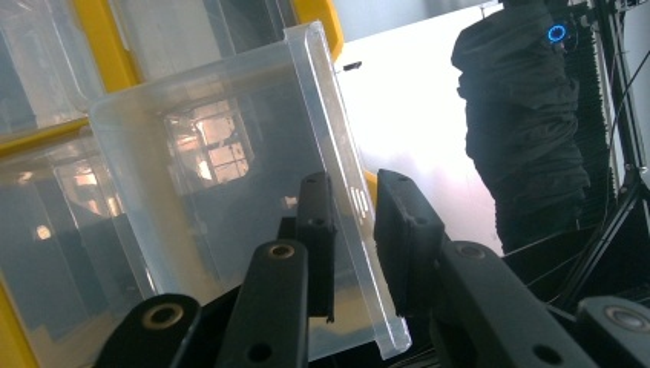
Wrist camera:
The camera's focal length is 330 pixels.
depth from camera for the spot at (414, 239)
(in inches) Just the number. 3.0
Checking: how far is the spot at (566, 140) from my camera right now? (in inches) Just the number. 54.3
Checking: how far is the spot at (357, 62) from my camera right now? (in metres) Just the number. 1.753
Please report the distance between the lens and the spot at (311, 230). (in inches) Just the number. 3.1
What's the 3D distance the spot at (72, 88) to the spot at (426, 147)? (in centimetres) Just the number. 178.5
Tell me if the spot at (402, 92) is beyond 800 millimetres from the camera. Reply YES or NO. YES.
